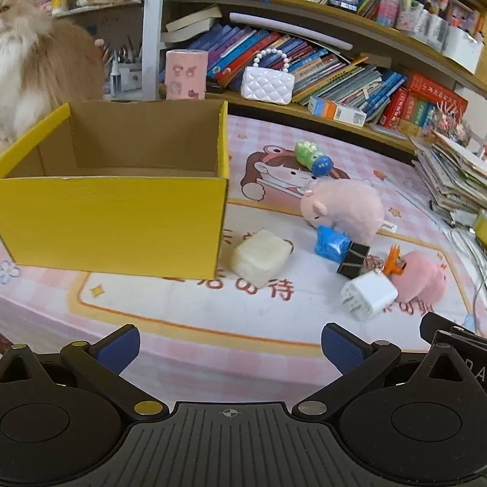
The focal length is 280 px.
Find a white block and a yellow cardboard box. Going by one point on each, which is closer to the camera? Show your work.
White block: at (259, 259), depth ≈ 27.5 cm
Yellow cardboard box: at (119, 188), depth ≈ 20.3 cm
Comparison: 20.3 < 27.5
Closer to the camera: yellow cardboard box
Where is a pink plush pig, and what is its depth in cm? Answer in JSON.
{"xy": [344, 205], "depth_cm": 31.5}
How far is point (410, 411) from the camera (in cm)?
5.1
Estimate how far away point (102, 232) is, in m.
0.238
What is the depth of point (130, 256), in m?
0.260
